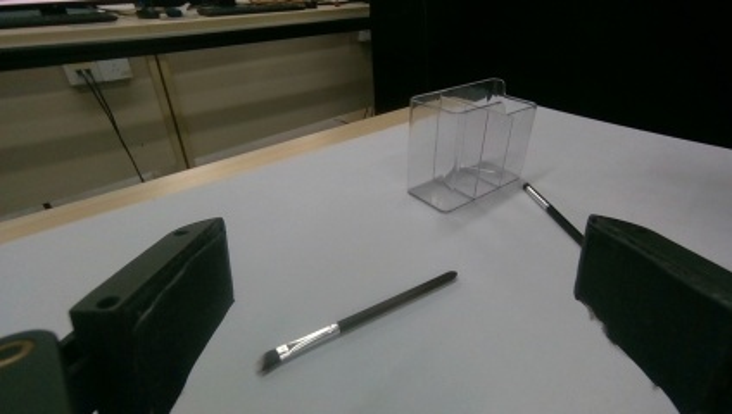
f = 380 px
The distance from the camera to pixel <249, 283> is 28 cm.
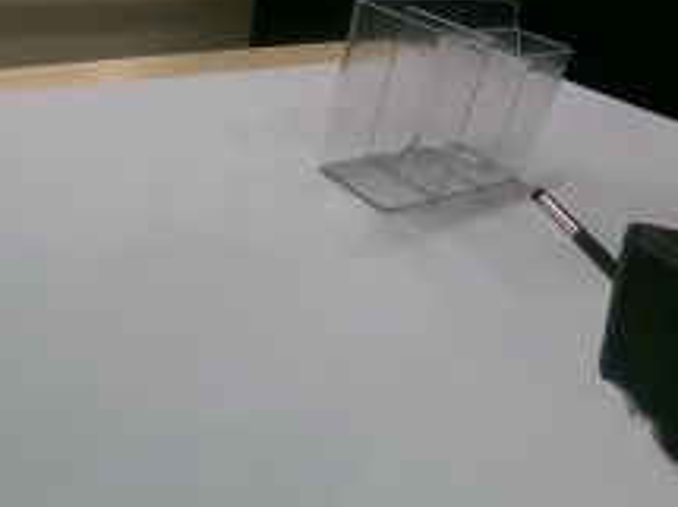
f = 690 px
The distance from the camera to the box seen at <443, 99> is 35 cm.
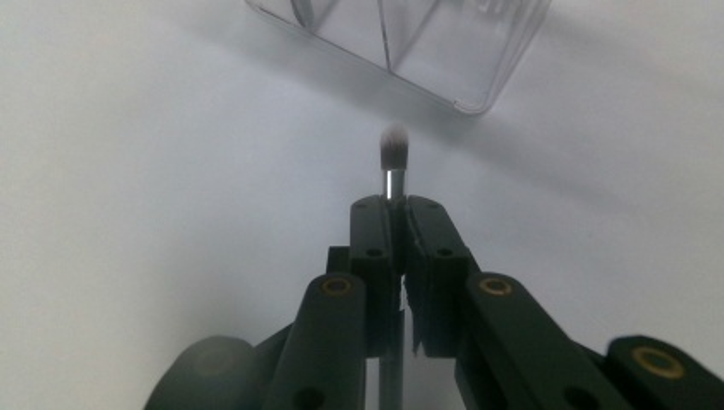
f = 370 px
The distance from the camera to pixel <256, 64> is 17 cm.
